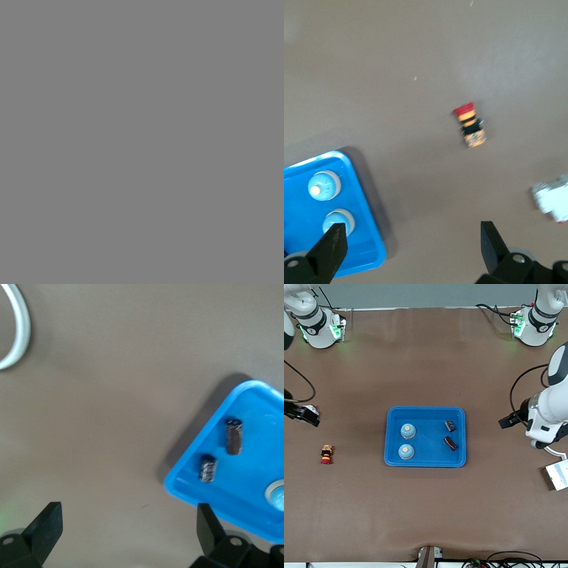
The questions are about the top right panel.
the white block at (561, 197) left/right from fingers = right by 25 centimetres
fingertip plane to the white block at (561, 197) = 23 centimetres
